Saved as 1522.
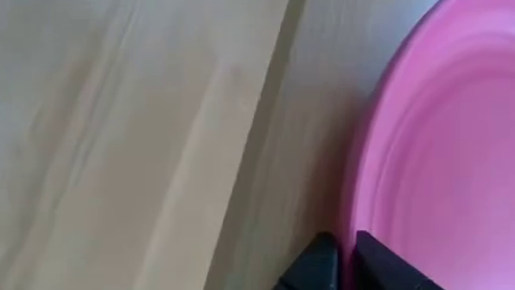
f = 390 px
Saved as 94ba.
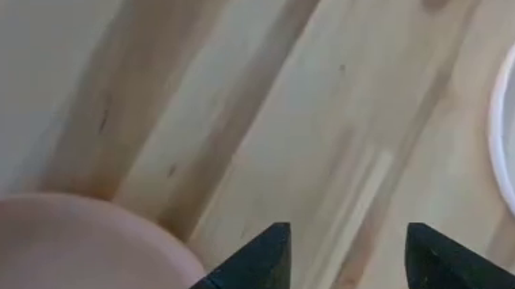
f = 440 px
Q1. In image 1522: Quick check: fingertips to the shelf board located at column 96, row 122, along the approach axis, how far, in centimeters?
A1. 11.5 centimeters from the fingertips.

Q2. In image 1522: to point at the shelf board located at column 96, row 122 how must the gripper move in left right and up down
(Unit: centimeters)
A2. Shift it 12.7 centimeters to the left and 1.2 centimeters up.

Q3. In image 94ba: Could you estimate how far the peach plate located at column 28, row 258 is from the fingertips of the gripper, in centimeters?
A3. Looks like 18.4 centimeters.

